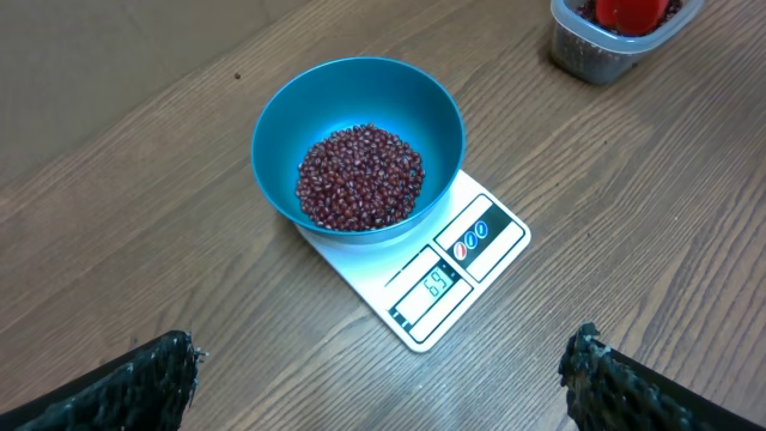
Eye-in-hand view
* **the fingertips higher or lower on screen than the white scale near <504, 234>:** lower
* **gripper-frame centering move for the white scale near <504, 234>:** right: 4.3 inches and down: 3.8 inches
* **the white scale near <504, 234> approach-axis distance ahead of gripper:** 9.3 inches
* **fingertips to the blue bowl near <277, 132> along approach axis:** 10.2 inches
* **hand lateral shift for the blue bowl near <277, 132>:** left: 3.6 inches
